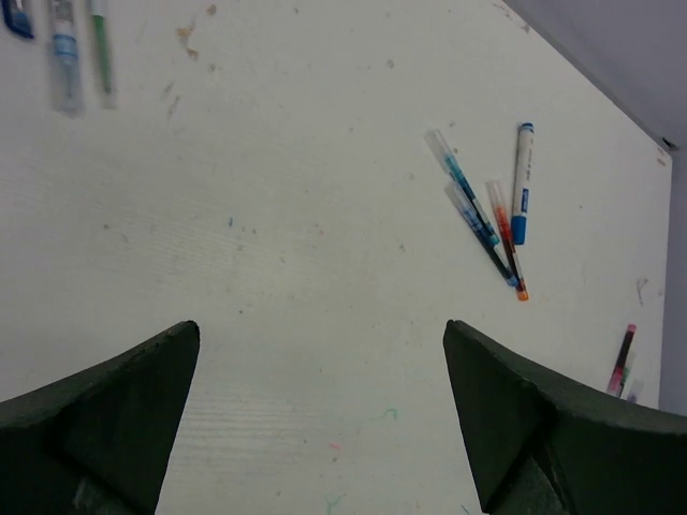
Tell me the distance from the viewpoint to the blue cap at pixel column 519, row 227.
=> From the lens, the blue cap at pixel column 519, row 227 is about 0.465 metres away.
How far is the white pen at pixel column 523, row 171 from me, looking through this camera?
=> Along the camera's viewing axis, the white pen at pixel column 523, row 171 is 0.478 metres out.
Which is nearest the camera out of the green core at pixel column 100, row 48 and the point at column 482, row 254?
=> Comparing the green core at pixel column 100, row 48 and the point at column 482, row 254, the smaller distance from the camera belongs to the green core at pixel column 100, row 48.
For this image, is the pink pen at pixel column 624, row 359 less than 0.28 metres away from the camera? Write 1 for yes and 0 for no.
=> 0
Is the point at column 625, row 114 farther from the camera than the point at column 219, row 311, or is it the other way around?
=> Looking at the point at column 625, row 114 and the point at column 219, row 311, the one further back is the point at column 625, row 114.
